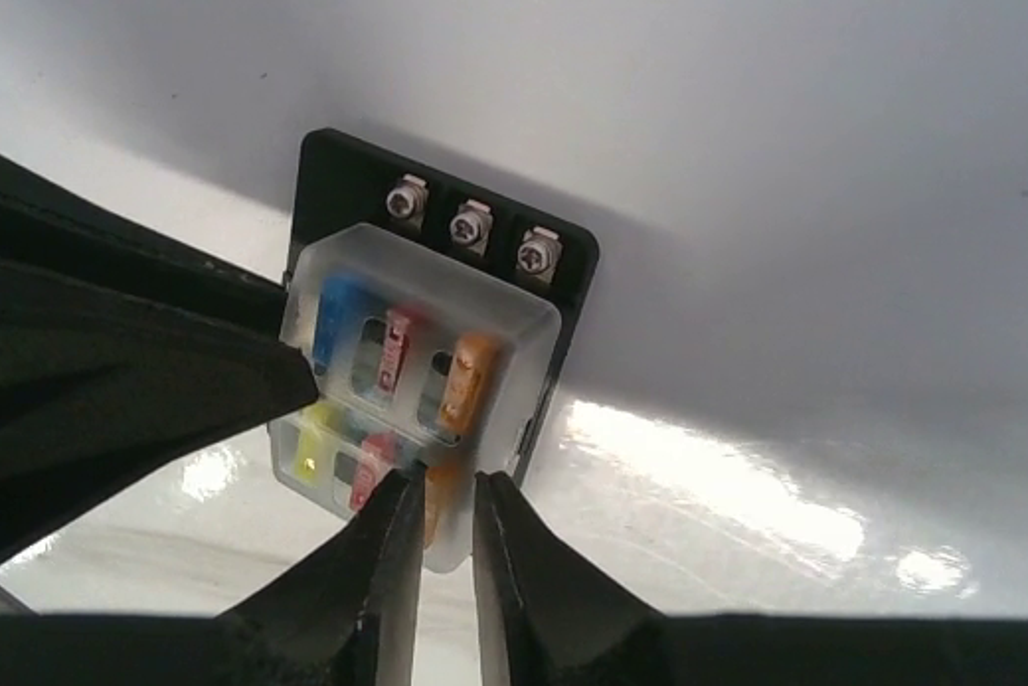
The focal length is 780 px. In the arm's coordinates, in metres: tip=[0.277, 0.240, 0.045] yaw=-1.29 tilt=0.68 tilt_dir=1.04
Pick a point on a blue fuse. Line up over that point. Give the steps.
Blue fuse: pixel (344, 299)
Spot straight below the gripper: (445, 476)
Gap right in the picture ≈ -0.023 m
Gap up in the picture ≈ 0.033 m
Picture right, in the arm's axes = (cos(yaw), sin(yaw)) = (cos(-1.29), sin(-1.29)) = (0.277, -0.961)
Picture up, in the arm's axes = (-sin(yaw), cos(yaw)) = (0.961, 0.277)
Move = gap right × picture right + gap up × picture up = -0.023 × (0.277, -0.961) + 0.033 × (0.961, 0.277) = (0.025, 0.031) m
New position = tip + move = (0.277, 0.240) + (0.025, 0.031) = (0.302, 0.271) m
Distance to move = √(0.025² + 0.031²) = 0.040 m
Lined up already (within 0.02 m)? 0.040 ≥ 0.02, so no
